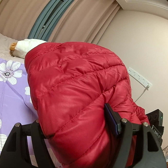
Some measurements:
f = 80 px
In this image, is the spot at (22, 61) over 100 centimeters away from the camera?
no
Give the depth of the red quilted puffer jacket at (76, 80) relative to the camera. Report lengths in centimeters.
It's 8.7 centimeters away.
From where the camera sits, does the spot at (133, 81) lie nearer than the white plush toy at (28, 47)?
no
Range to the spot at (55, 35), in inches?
About 38.5 inches from the camera.
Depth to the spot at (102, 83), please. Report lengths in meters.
I'd say 0.099 meters.
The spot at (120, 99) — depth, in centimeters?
The spot at (120, 99) sits about 11.1 centimeters away.
